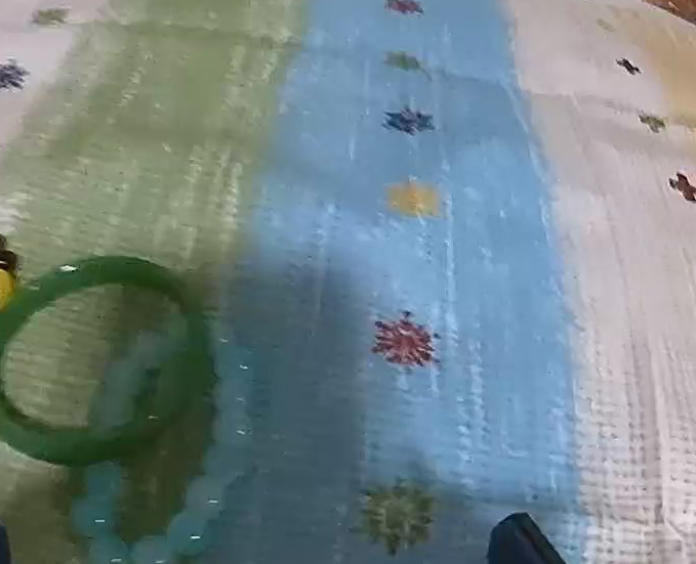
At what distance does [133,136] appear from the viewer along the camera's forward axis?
0.242 meters

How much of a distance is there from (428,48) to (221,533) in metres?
0.264

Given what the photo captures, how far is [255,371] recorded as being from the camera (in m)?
0.186

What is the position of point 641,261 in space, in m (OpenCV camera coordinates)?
(0.123, -0.011, 0.243)

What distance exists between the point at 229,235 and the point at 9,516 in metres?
0.118

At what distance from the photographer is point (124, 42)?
0.284m

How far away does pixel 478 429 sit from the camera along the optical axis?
0.605ft

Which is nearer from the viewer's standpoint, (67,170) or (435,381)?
(435,381)

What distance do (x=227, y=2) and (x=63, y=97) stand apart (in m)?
0.115

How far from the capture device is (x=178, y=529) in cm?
15.2

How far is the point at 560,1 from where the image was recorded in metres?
0.403

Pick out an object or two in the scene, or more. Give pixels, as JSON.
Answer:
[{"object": "solid green bangle", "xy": [6, 397]}, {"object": "pale aqua beaded bracelet", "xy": [150, 556]}]

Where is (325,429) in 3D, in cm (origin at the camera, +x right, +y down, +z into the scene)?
(-0.6, 4.2, 17.8)

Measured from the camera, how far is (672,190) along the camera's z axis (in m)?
0.281

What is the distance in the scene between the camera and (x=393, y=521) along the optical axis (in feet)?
0.536

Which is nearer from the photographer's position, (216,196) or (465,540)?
(465,540)

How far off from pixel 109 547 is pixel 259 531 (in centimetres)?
4.1

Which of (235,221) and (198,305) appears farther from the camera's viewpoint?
(235,221)
